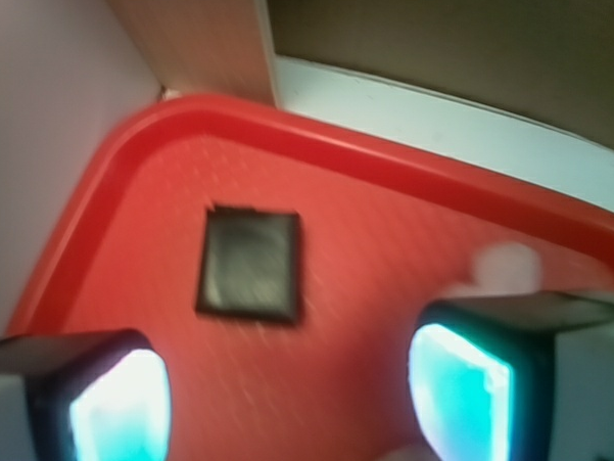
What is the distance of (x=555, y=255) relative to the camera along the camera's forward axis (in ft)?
0.518

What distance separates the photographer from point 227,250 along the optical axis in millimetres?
141

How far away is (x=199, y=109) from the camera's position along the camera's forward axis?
16.9 cm

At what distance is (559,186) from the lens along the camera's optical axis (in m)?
0.174

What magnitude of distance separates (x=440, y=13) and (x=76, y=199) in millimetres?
195

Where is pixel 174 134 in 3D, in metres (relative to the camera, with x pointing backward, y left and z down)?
(-0.178, 0.072, -0.052)

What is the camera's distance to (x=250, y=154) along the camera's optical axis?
0.178 metres

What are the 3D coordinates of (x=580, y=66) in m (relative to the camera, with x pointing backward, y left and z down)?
(-0.146, -0.127, -0.076)

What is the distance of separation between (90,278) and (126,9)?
132 mm

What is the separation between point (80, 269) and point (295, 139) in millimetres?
126

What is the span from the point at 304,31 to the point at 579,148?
165 mm

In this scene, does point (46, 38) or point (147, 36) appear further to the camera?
point (147, 36)

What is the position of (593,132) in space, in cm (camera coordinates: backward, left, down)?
(-17.6, -15.8, -5.4)

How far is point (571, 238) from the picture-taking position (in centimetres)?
15.5

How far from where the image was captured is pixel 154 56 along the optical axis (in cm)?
17.2

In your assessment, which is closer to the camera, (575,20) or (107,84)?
(575,20)

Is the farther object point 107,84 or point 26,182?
point 107,84

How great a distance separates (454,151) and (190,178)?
14.1 centimetres

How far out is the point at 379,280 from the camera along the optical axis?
157mm

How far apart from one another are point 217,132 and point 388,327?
0.131 m

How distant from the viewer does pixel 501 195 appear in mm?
151
